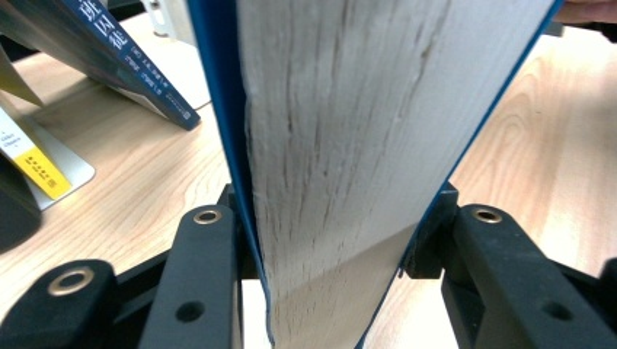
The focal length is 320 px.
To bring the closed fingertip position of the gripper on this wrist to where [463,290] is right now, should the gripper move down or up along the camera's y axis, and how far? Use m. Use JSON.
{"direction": "down", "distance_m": 0.026}

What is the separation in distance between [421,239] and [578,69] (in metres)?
0.346

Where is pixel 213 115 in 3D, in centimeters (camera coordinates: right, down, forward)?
(-8.2, -5.1, 27.0)

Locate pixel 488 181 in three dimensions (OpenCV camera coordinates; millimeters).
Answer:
(121, 4, 211)

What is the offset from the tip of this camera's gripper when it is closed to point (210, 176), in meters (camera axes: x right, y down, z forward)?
(-0.079, -0.001, 0.111)

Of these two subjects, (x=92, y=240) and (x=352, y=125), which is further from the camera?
(x=92, y=240)

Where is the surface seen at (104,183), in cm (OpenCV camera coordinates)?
(-14.4, 0.7, 22.1)

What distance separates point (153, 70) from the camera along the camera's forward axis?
0.694ft

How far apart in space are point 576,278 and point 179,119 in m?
0.248

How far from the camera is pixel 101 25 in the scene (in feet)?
0.577

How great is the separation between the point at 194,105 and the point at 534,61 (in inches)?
13.33

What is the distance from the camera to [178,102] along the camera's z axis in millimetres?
237

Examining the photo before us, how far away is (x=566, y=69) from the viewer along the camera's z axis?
0.307 m

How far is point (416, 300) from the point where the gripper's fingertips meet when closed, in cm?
8.9

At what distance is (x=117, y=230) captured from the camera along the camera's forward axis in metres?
0.194

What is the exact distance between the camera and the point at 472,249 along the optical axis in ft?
0.215

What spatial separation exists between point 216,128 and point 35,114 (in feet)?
0.567

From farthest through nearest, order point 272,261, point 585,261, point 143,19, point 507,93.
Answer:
1. point 143,19
2. point 507,93
3. point 585,261
4. point 272,261

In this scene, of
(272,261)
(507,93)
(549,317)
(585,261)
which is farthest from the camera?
(507,93)

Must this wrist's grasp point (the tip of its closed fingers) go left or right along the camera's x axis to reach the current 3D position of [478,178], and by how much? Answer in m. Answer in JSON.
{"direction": "right", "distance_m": 0.105}

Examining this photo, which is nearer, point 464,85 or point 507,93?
point 464,85

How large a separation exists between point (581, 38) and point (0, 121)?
52.1 centimetres

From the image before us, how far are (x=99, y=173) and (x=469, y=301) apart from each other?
0.246m

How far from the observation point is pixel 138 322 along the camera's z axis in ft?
0.199

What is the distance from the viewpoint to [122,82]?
0.221m

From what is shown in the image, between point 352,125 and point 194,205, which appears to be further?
point 194,205

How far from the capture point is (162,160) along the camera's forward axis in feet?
0.770
